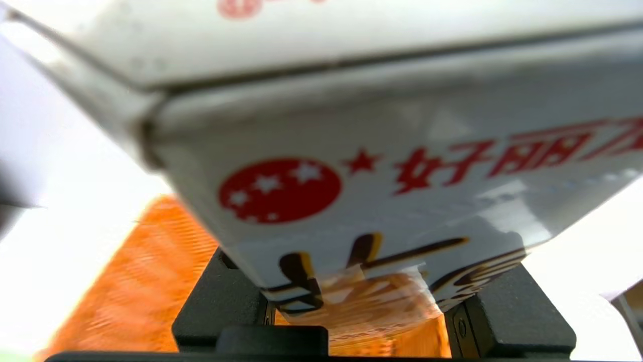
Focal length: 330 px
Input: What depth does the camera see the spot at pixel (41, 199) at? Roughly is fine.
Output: 44 cm
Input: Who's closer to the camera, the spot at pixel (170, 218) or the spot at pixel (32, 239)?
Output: the spot at pixel (170, 218)
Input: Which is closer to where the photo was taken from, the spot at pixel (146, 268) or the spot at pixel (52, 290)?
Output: the spot at pixel (146, 268)
